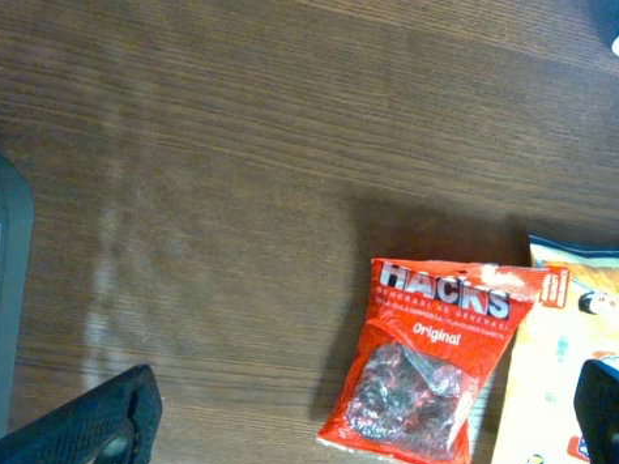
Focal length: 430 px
For the fingertips to be even with the red snack bag at (449, 307), the arm must advance 15.6 centimetres.
For alignment with the red snack bag at (449, 307), the direction of travel is right.
